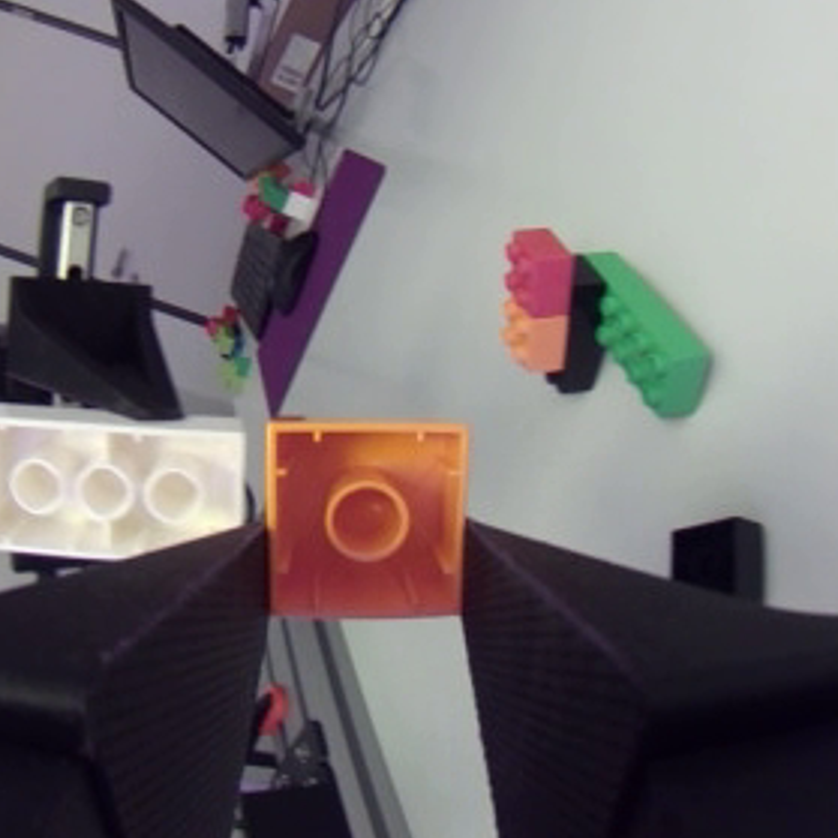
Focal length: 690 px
> Pushing the green brick at (647, 337) in a straight line until it touches the orange brick at (364, 473): which way does the green brick at (647, 337) travel in the camera's view, left or right?
Left
> Explaining to a person looking back at the camera: is the orange brick at (364, 473) on their left or right relative to the green brick at (647, 337)?
Right
> Trimming the picture strip by strip from its top, does the green brick at (647, 337) survive longer than the orange brick at (364, 473)?
No
> If you read the image row by row starting at the top edge, which of the orange brick at (364, 473) or the green brick at (647, 337) comes up first?
The green brick
